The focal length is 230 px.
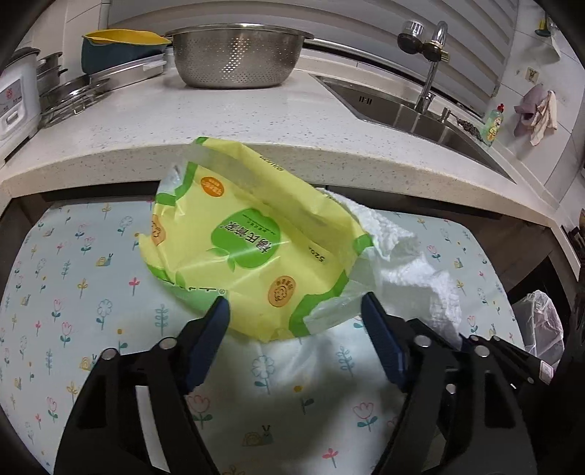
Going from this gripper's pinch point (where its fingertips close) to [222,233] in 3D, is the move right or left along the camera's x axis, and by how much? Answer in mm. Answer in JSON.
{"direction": "left", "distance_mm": 44}

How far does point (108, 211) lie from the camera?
19.0 centimetres

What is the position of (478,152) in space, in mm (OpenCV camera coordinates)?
(599, -275, 505)

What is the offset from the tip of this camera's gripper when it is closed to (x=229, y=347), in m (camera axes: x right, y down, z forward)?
(-0.043, 0.039, 0.004)

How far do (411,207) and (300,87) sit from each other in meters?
0.301

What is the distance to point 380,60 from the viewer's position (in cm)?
57.0

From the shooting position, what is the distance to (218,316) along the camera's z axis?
0.096m

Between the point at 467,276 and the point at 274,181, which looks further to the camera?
the point at 467,276

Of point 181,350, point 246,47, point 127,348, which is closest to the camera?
point 181,350

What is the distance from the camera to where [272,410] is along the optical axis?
0.110m

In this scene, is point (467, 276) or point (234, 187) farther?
point (467, 276)

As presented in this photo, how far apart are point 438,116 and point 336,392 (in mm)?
937

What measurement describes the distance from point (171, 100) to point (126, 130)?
10.6cm

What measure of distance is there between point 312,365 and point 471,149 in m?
0.794

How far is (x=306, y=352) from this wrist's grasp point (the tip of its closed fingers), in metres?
0.046

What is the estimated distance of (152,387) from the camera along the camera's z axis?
4.8cm

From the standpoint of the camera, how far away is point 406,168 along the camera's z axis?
0.705ft

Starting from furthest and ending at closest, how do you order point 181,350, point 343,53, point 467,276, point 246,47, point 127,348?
point 343,53, point 246,47, point 467,276, point 127,348, point 181,350

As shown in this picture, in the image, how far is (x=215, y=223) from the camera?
140 millimetres

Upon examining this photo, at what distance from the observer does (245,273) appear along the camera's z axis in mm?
126

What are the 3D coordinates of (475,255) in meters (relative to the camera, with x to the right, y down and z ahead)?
(0.255, 0.025, 0.238)

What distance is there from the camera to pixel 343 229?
4.14 inches

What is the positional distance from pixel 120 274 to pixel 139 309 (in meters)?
0.041

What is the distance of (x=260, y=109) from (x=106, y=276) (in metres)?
0.245

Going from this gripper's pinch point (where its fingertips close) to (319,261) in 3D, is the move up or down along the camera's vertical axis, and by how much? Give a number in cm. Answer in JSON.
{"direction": "up", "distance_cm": 2.1}

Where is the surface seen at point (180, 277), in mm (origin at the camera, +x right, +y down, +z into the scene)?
(-67, 24, 121)

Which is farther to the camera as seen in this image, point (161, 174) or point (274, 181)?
point (161, 174)
